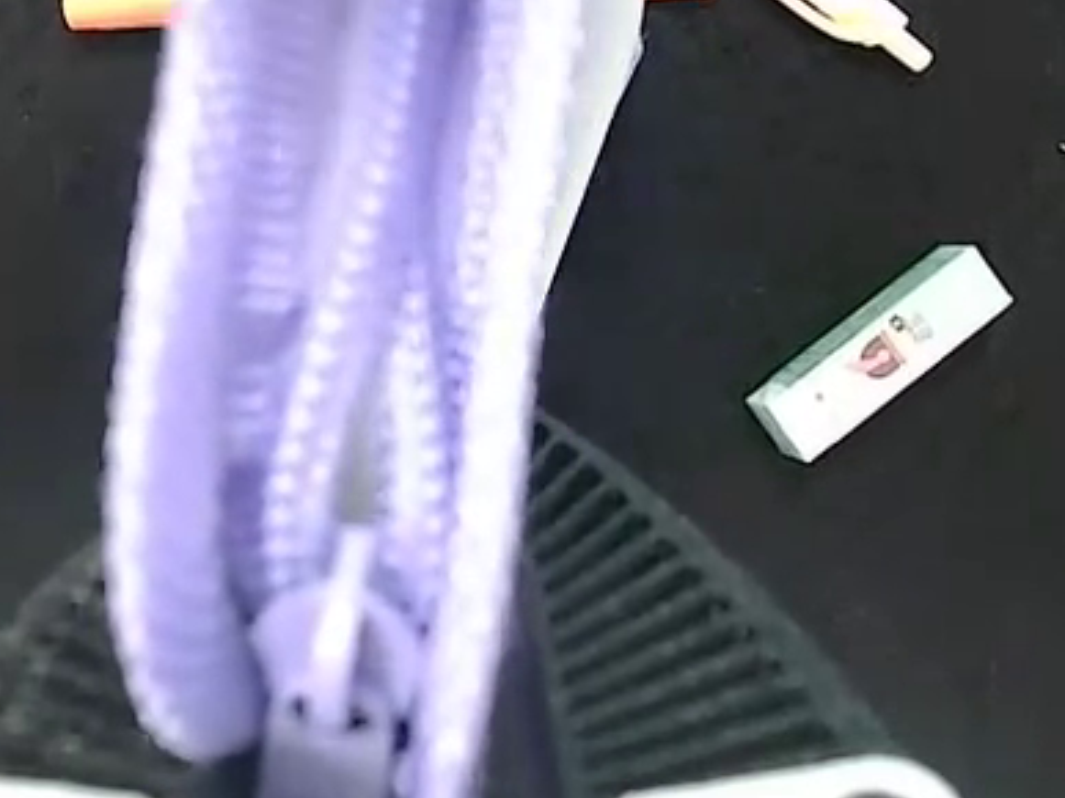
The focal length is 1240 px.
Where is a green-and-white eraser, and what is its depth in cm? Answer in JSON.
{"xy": [950, 293], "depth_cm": 28.2}
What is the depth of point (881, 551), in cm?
29.0
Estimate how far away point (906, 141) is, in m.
0.291
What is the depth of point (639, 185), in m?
0.286
